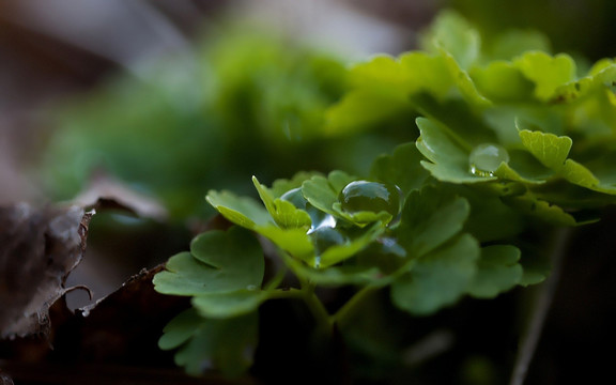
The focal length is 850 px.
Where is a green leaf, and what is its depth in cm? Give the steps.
Pixel: (214, 264)
Endpoints: (154, 282), (261, 251)
Size in the image = sqrt((261 - 154)**2 + (282 - 251)**2) = 111 px
Actual size ~ 1.2 cm
Depth = focal length * actual size / size in the image = 850 * 1.2 / 111 = 9.2 cm
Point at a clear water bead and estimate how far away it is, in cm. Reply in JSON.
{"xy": [487, 159], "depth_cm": 9.3}
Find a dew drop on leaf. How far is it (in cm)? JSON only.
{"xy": [370, 197], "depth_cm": 8.8}
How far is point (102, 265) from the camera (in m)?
0.123
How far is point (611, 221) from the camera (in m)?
0.123
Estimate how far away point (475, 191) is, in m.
0.092
